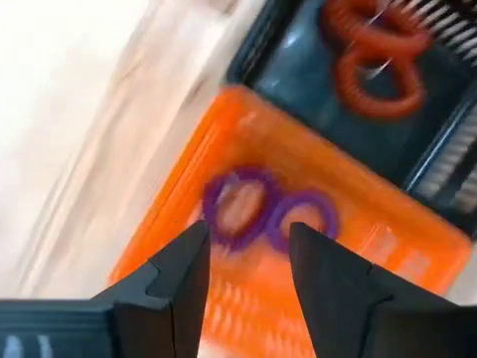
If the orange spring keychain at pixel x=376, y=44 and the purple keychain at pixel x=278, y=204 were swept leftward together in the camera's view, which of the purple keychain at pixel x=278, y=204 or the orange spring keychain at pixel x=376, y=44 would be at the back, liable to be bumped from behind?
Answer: The orange spring keychain.
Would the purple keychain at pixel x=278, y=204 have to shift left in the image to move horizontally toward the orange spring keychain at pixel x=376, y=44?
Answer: No.
